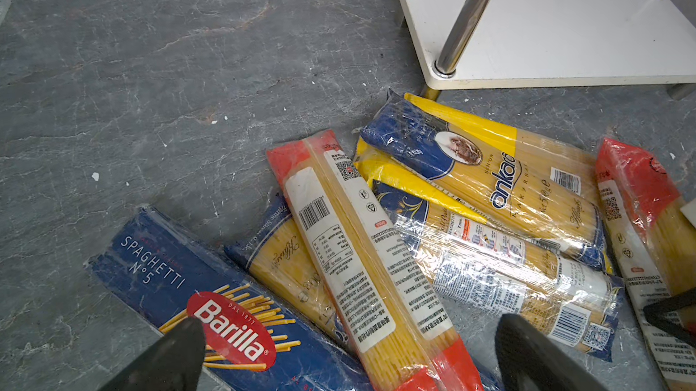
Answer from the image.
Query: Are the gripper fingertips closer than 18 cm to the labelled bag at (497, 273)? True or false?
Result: False
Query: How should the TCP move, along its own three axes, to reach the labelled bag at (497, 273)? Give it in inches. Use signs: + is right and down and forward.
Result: [5.8, 5.3, 6.2]
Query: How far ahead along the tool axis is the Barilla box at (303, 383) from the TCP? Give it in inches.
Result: 2.9
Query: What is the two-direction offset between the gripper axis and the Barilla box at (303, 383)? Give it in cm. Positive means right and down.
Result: [-3.5, 15.1]
